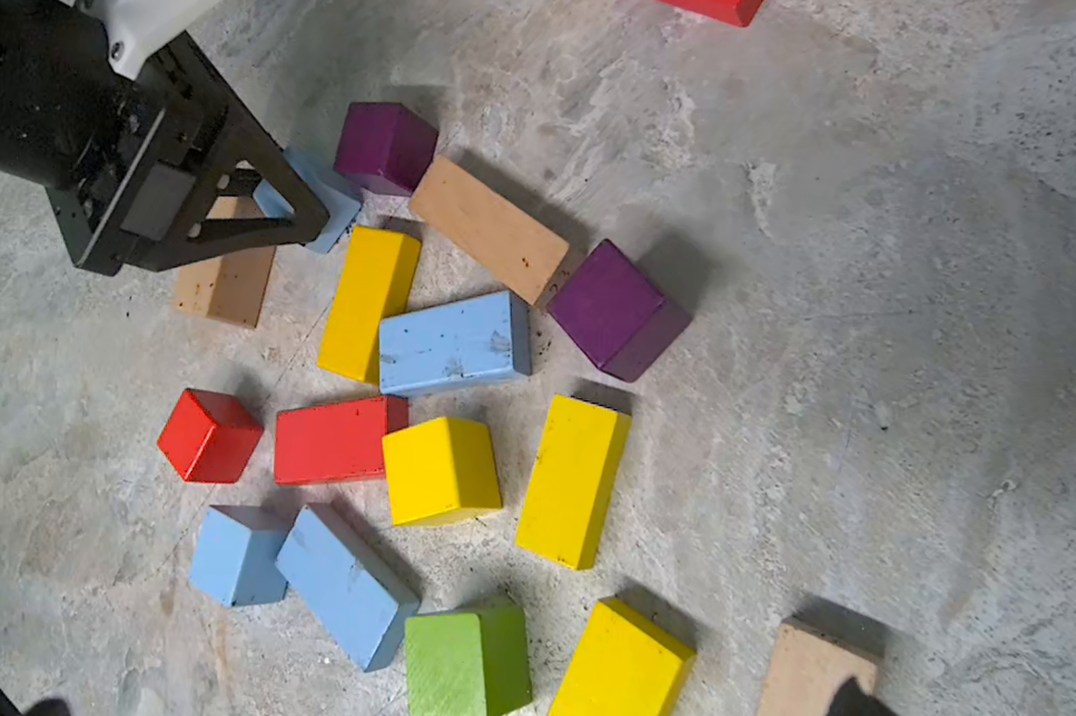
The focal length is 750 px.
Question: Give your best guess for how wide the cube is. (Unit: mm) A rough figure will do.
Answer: ~34 mm

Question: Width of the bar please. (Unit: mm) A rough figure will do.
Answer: ~30 mm

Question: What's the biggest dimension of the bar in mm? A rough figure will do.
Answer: ~61 mm

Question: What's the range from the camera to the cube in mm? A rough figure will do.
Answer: ~300 mm

